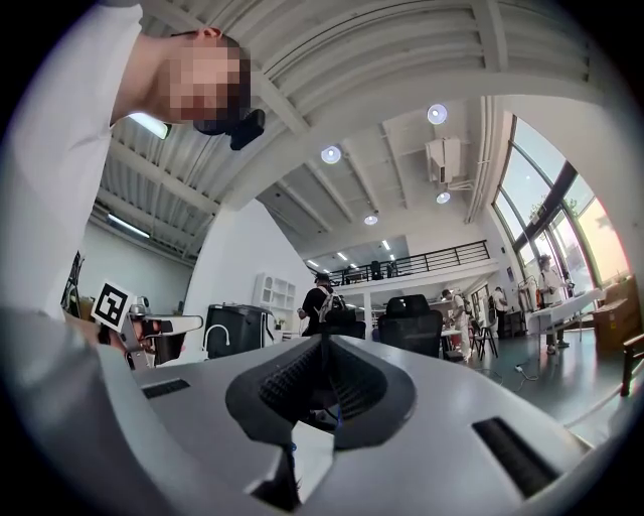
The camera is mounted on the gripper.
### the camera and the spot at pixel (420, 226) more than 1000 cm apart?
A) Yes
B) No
B) No

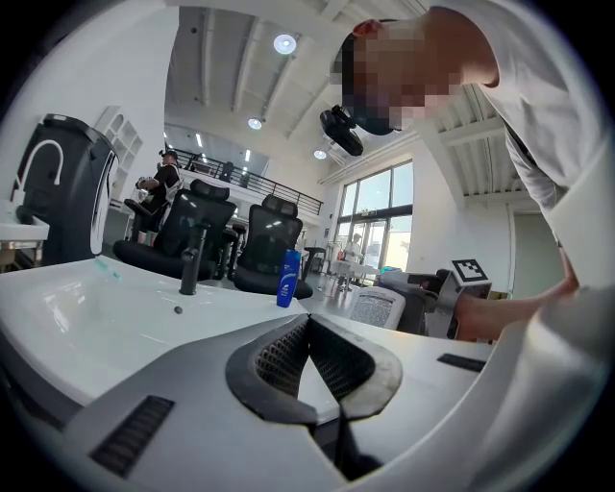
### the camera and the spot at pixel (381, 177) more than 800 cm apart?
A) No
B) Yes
A) No

